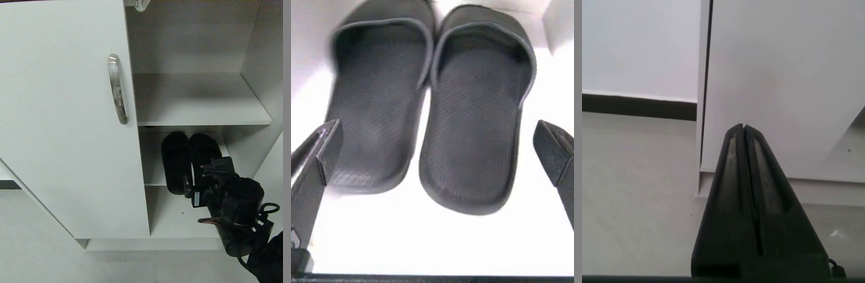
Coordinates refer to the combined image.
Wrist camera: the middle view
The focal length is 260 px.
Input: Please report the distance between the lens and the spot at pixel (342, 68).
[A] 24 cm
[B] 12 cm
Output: A
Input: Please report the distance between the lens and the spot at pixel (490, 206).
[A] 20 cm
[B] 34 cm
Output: A
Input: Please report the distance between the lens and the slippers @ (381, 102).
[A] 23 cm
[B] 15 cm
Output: A
